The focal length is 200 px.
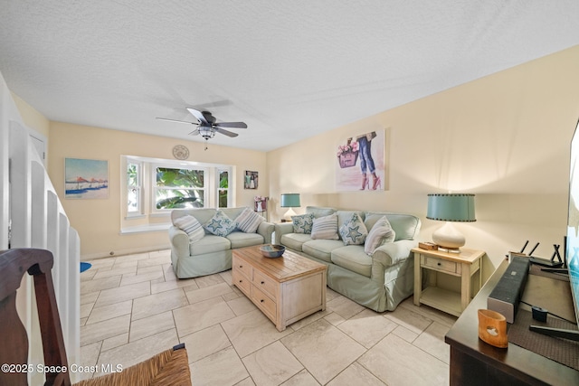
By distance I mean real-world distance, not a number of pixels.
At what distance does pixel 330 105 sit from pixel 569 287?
2579 millimetres

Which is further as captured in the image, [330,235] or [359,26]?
[330,235]

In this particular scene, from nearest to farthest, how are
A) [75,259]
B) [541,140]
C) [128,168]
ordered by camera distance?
[75,259] → [541,140] → [128,168]

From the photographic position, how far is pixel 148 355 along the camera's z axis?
151 cm

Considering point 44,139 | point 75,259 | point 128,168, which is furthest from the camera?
point 128,168

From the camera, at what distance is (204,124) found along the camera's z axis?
8.76ft

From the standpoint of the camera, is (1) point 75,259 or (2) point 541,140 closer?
(1) point 75,259

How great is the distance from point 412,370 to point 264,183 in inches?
189

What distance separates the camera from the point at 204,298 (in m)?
2.29

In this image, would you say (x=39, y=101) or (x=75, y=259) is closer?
(x=75, y=259)

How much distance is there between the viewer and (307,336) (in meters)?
1.70

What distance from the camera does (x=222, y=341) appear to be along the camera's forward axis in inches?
64.9

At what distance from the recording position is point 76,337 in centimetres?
125

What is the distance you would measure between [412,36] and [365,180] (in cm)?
192

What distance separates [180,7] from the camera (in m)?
1.31

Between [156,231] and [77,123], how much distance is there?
89.2 inches

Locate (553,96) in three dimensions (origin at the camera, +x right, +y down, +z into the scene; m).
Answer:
(2.25, -0.83, 1.73)

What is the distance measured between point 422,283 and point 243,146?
4427mm

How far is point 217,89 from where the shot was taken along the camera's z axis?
7.59 ft

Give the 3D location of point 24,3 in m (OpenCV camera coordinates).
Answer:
(-1.66, -1.19, 1.27)

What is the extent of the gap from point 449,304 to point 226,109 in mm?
3486

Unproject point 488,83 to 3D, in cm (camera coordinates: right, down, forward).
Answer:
(201, -111, 205)

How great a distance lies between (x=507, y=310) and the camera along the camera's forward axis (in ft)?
2.62
